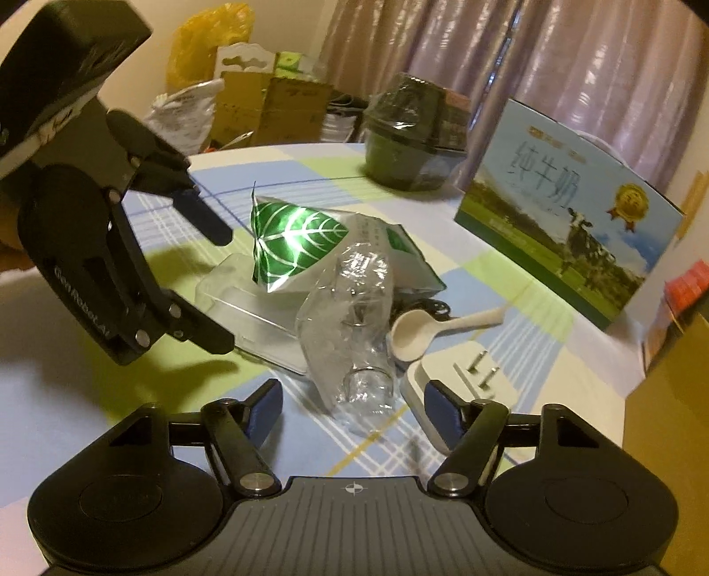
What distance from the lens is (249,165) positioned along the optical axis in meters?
0.398

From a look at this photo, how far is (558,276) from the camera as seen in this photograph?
1.220ft

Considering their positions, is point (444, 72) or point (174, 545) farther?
point (444, 72)

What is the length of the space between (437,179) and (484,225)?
0.426 ft

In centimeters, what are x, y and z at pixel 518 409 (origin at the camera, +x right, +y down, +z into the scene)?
(12.2, 7.5, 21.7)

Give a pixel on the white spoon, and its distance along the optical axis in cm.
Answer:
(426, 330), 23.7 cm

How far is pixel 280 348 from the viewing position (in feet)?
0.665

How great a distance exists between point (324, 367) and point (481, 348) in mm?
107

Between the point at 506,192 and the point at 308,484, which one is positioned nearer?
the point at 308,484

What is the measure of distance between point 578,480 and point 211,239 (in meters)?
0.243

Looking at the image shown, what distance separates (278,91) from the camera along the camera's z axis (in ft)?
2.986

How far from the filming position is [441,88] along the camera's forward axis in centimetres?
37.1

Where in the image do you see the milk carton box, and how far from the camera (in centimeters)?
(567,208), 33.3 centimeters

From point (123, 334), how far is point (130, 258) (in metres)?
0.033

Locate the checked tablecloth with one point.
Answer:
(523, 309)

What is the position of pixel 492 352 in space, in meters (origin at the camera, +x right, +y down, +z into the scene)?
(0.115, 0.037, 0.257)

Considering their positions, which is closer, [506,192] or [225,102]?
[506,192]

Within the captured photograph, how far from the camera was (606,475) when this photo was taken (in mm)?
50

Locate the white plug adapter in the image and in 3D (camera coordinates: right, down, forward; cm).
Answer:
[461, 377], at (6.4, 4.1, 18.8)

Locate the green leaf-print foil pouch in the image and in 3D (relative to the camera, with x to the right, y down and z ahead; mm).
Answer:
[295, 241], at (-35, -40, 197)

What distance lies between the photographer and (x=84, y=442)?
4.47 inches

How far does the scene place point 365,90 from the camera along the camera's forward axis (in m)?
1.393
